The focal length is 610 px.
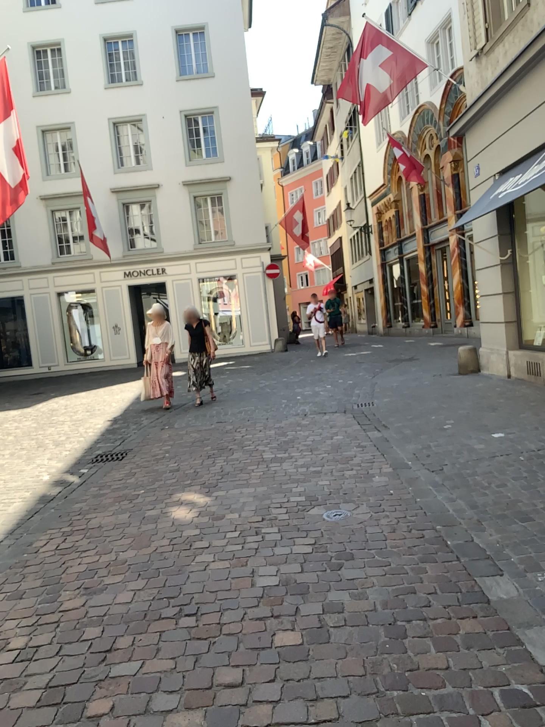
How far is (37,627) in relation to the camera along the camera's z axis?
2.81m

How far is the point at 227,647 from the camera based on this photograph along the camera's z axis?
2426 millimetres

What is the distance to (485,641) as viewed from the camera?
235 centimetres

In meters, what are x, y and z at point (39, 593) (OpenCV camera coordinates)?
(-1.22, 1.21, 3.18)

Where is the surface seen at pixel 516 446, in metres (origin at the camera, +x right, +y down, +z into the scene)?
(1.98, 0.69, 4.96)

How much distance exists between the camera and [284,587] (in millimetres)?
2924

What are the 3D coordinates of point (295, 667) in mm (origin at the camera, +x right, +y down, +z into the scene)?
(80, 1132, 2260)

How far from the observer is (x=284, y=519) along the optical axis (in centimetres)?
388

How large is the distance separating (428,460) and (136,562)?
2.55 metres

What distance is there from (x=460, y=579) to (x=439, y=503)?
110 centimetres

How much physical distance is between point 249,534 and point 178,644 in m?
1.23

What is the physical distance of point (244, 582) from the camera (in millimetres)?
3018

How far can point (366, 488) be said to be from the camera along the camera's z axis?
439 cm

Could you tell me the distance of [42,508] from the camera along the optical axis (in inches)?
192

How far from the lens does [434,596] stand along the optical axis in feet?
8.97
